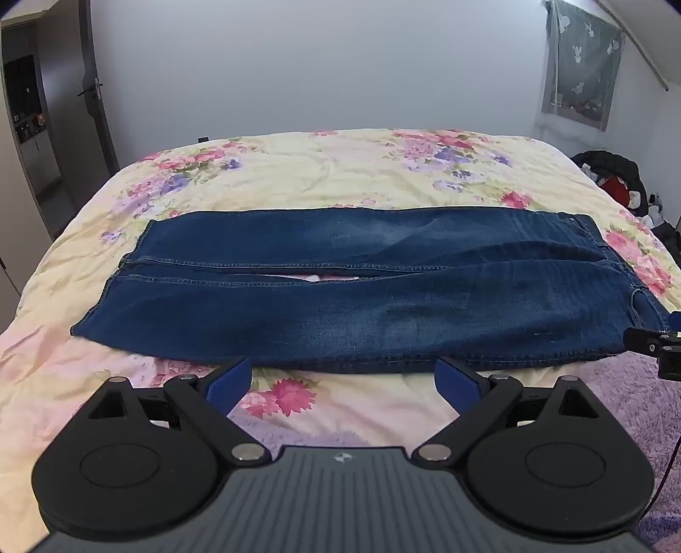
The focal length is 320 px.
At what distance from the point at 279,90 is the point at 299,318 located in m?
1.959

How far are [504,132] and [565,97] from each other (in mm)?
709

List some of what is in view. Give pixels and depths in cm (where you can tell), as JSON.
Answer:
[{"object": "purple fleece blanket", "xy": [629, 408]}, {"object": "floral bedspread", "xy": [323, 169], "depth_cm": 77.8}, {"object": "door", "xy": [96, 89]}]

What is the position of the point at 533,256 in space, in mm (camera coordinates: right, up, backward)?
(336, 49, -484)

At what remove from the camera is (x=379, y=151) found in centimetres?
87.6

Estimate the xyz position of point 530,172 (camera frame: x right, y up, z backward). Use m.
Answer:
(0.562, 0.334, -0.787)

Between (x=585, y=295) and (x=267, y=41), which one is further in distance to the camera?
(x=267, y=41)

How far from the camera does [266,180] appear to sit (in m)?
0.742

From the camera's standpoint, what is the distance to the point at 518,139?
100.2cm

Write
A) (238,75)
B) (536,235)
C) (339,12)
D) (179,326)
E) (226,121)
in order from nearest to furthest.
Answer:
(179,326)
(536,235)
(339,12)
(238,75)
(226,121)

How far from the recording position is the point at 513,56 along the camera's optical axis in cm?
157.7

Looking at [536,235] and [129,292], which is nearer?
[129,292]

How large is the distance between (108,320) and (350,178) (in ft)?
1.980

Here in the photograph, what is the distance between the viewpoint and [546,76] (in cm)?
163.9

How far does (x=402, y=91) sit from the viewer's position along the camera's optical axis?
1811 millimetres

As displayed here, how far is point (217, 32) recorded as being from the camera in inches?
57.60

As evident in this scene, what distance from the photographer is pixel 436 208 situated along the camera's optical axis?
62.2cm

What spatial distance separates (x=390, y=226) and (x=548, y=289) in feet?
0.994
